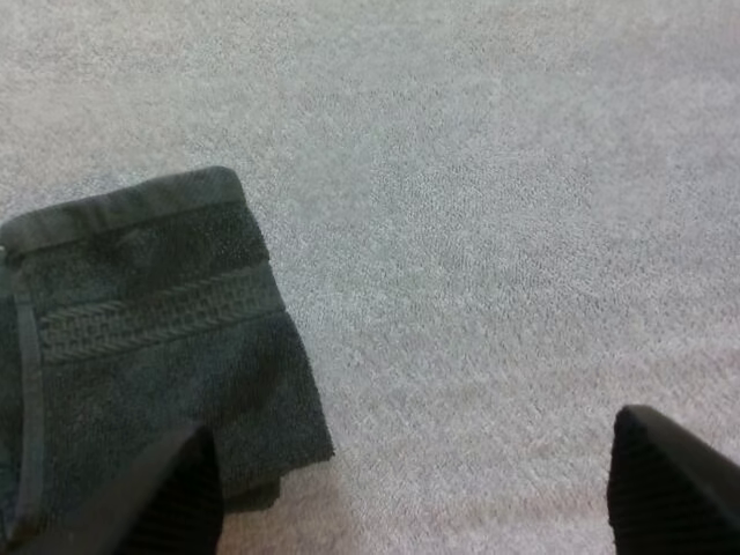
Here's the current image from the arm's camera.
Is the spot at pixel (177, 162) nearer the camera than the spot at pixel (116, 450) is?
No

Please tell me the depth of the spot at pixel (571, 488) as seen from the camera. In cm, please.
36.5 cm

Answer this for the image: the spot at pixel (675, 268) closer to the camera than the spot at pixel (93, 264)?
No

